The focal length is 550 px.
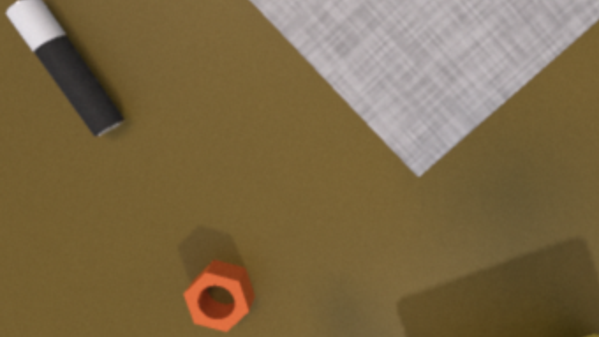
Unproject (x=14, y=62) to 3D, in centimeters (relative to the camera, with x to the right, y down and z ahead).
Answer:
(-9.0, -3.4, 18.6)

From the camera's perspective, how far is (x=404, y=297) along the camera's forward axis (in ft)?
0.623

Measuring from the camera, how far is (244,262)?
19.5 centimetres

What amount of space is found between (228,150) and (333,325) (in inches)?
2.82

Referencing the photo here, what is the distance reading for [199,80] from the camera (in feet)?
0.588

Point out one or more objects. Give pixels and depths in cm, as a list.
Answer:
- battery (64, 64): 17.4 cm
- nut (212, 307): 19.6 cm

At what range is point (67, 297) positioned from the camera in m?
0.208

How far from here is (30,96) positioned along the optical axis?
189 mm

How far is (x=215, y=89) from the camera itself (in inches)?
7.06

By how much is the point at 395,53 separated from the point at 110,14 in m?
0.089

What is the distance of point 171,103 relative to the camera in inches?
7.19

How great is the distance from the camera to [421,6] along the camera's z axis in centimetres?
16.2

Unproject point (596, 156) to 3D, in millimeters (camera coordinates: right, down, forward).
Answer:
(95, -4, 167)
